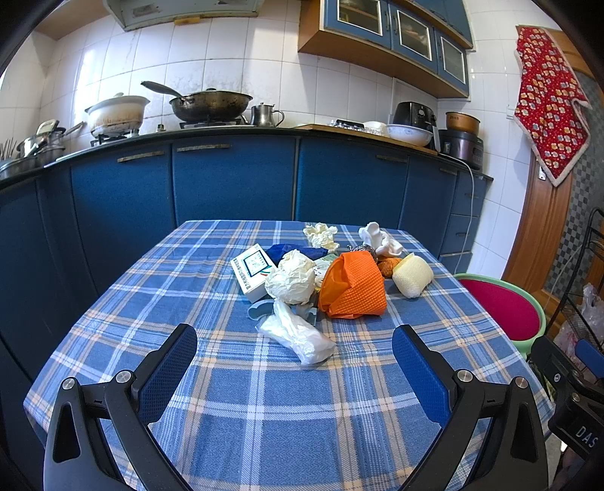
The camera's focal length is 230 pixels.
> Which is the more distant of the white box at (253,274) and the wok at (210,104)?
The more distant is the wok.
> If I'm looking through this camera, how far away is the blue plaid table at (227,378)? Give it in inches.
6.9 inches, roughly.
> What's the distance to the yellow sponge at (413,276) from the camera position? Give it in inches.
Around 11.4 inches.
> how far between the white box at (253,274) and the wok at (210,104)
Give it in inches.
The distance is about 27.9 inches.
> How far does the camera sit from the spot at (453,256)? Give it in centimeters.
The spot at (453,256) sits about 116.1 centimeters away.
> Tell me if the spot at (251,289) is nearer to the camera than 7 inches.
nope
